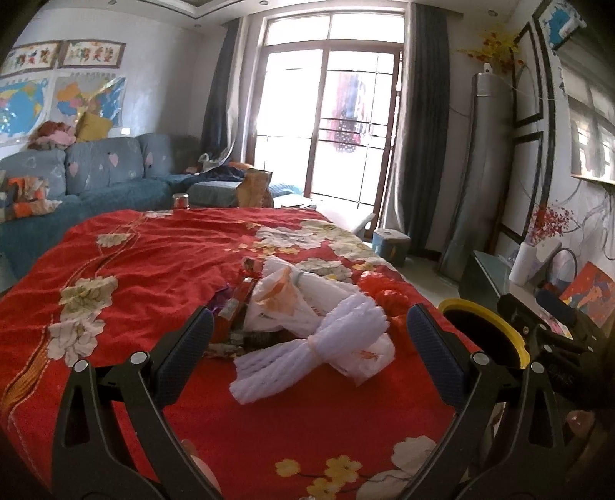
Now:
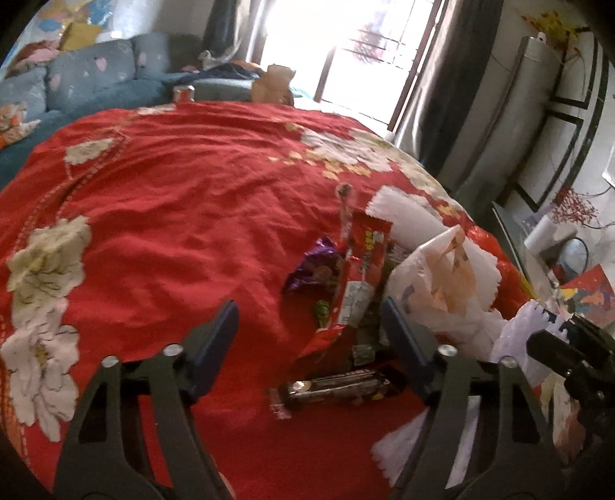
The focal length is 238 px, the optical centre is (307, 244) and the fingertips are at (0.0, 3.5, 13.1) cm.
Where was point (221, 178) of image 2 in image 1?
[192, 261]
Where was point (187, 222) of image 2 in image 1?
[169, 283]
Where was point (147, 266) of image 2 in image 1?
[146, 299]
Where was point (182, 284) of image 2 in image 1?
[161, 307]
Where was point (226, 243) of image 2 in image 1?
[186, 292]
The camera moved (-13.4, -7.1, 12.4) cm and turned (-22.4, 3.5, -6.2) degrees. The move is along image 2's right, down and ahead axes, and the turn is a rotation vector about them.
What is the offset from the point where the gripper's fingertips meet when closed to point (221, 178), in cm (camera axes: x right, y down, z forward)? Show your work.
Same point in image 1: (192, 261)
Lens distortion: too large to triangulate
Depth: about 22.9 cm
Right of the camera: about -8.9 cm
Down from the camera: about -6.9 cm
From the fingertips = (right, down, depth) - fingertips = (-8.9, -6.9, 22.9) - (0.0, 3.5, 13.1) = (-8.9, -10.4, 9.8) cm
Between the fingers? no
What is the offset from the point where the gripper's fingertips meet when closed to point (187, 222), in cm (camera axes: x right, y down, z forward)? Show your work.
Same point in image 1: (169, 283)
Lens distortion: too large to triangulate
Depth: about 17.9 cm
Right of the camera: about -10.0 cm
Down from the camera: about -1.8 cm
From the fingertips = (right, down, depth) - fingertips = (-10.0, -1.8, 17.9) - (0.0, 3.5, 13.1) = (-10.0, -5.3, 4.8) cm
Between the fingers? no
